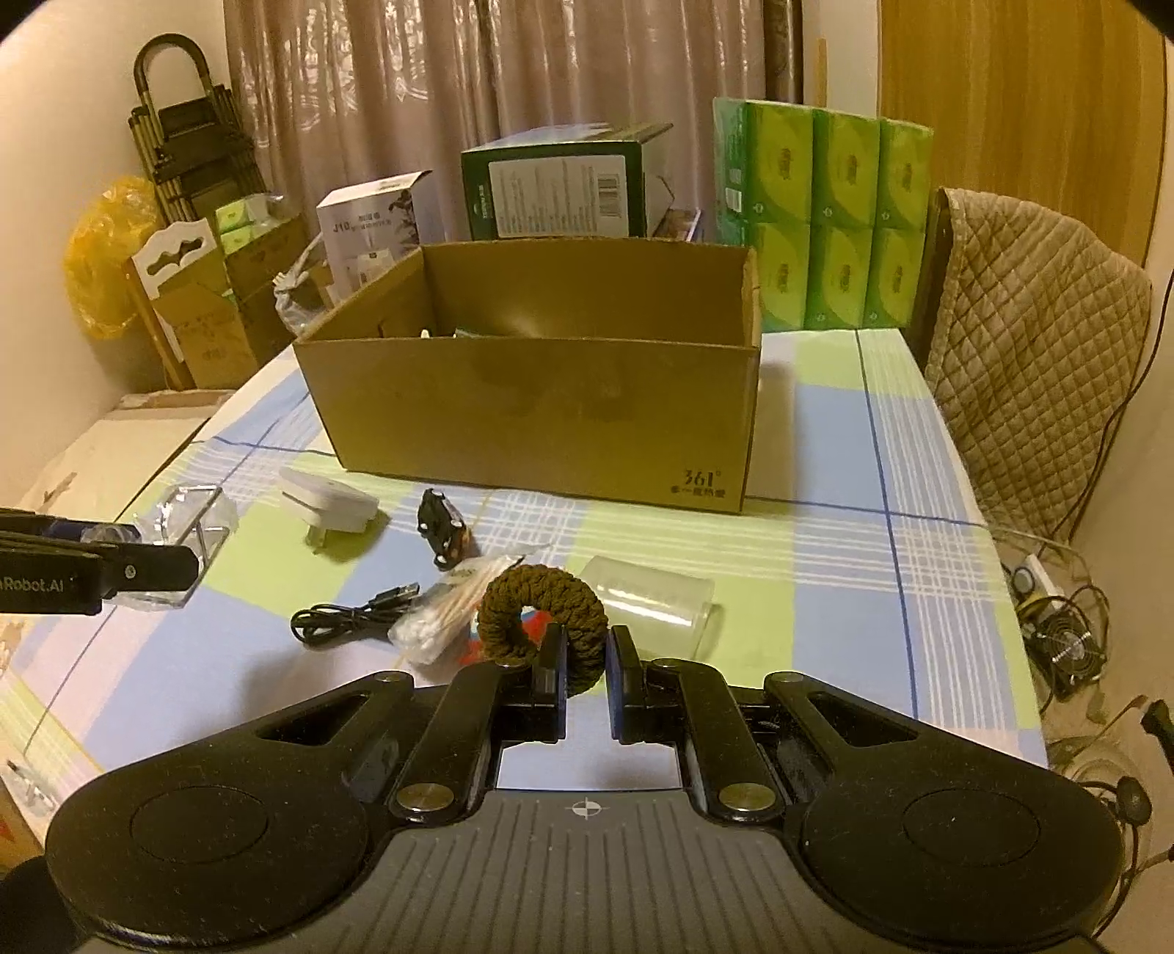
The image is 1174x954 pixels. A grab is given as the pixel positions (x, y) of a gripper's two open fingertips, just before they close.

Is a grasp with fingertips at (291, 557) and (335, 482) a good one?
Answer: Yes

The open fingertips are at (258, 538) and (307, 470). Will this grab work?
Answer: No

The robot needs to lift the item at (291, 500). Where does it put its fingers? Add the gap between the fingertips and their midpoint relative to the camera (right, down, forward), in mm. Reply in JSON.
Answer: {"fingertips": [[296, 558], [343, 486]], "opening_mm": 75, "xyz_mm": [-192, 9, 365]}

